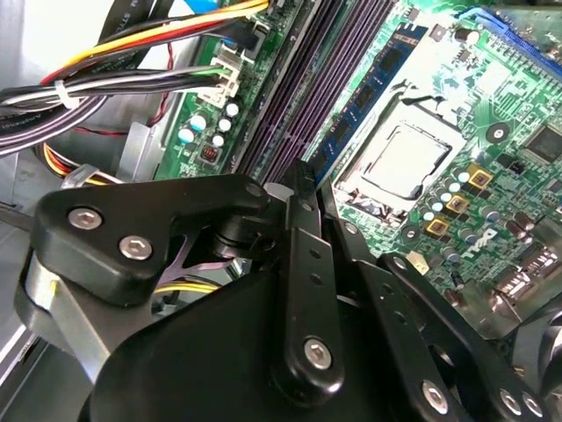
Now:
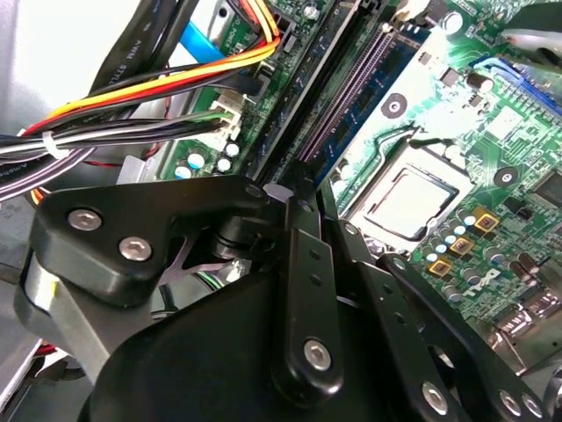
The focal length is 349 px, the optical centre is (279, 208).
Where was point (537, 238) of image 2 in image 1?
[532, 196]
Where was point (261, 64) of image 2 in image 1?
[256, 23]
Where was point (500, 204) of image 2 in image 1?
[494, 161]
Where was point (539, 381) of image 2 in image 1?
[535, 332]
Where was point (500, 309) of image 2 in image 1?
[498, 271]
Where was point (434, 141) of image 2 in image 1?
[426, 98]
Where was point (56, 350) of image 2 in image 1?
hidden
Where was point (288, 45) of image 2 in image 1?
[280, 1]
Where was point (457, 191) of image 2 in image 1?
[450, 147]
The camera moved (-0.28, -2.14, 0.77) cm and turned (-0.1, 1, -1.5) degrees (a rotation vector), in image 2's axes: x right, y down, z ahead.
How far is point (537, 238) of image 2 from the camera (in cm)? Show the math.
Match in image 1: (532, 196)
Lens distortion: small
With the camera's turn undone = (532, 196) rotated by (0.1, -1, 1.5) degrees = (523, 202)
Disparity in y = 202 - 238 = -36 px
Pixels from centre = 202 - 208 = -6 px
Depth = (focal length * move down - pixels from centre * move ahead) / disparity = (349 * (-2.14) - (-6) * 0.77) / (-36) = (-746.86 - (-4.62)) / (-36) = -742.24 / (-36) = 20.6 cm
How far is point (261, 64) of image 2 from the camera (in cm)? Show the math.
Match in image 1: (256, 23)
Lens distortion: small
With the camera's turn undone = (256, 23) rotated by (0.1, -1, 1.5) degrees = (255, 21)
Disparity in y = 21 - 64 = -43 px
Pixels from centre = 21 - 208 = -187 px
Depth = (focal length * move down - pixels from centre * move ahead) / disparity = (349 * (-2.14) - (-187) * 0.77) / (-43) = (-746.86 - (-143.99)) / (-43) = -602.87 / (-43) = 14.0 cm
